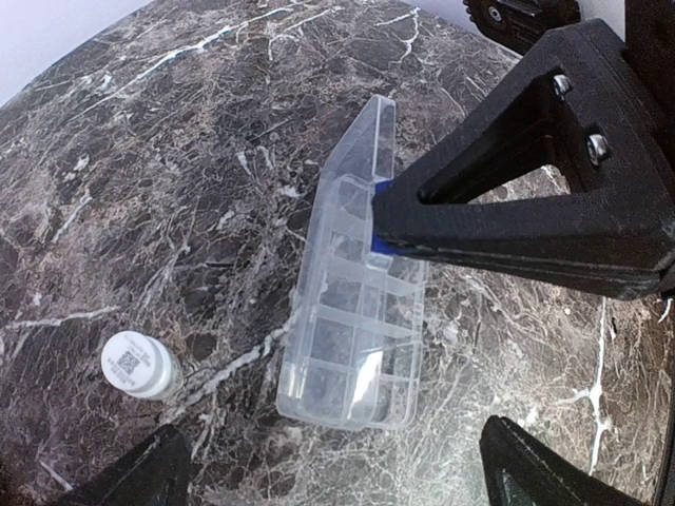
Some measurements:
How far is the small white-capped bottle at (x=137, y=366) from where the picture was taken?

12.8 cm

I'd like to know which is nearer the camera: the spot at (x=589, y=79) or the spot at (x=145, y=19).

the spot at (x=589, y=79)

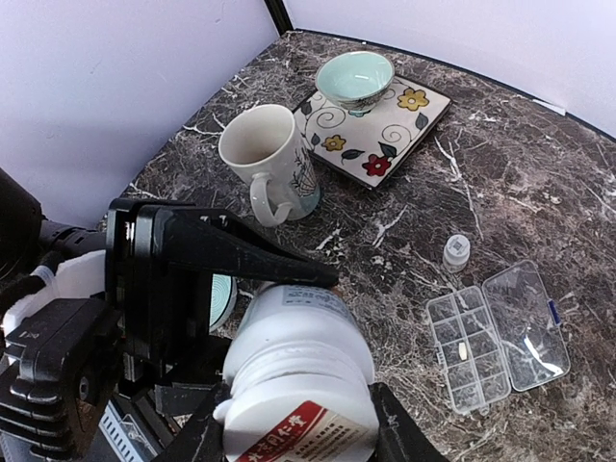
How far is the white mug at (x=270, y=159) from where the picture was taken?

32.5 cm

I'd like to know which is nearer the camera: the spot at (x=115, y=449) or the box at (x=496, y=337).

the box at (x=496, y=337)

